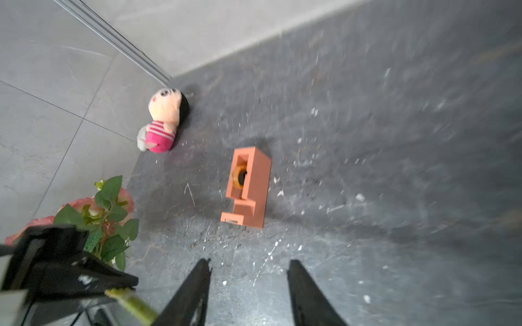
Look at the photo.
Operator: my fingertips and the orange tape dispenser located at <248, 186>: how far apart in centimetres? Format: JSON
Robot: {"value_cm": 17.7}
